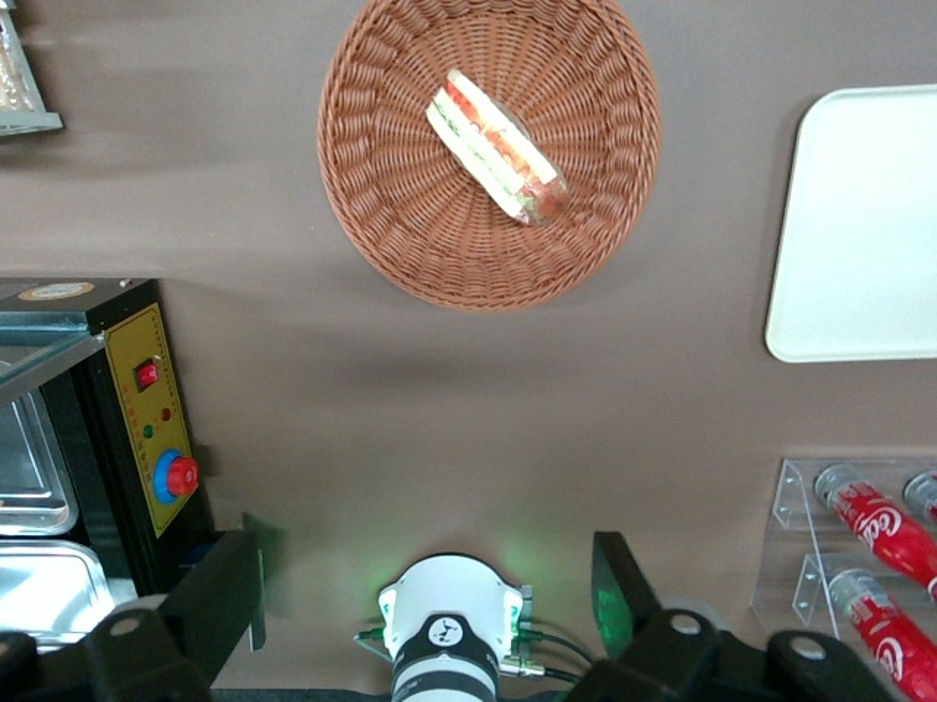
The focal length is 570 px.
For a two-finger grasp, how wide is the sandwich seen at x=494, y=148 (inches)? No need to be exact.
2 in
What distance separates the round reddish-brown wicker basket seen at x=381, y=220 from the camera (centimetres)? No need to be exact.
54 cm
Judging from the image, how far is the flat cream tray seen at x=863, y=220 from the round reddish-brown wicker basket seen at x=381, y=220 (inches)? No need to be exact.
19 in
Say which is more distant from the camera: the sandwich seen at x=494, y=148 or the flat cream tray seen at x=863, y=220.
The flat cream tray
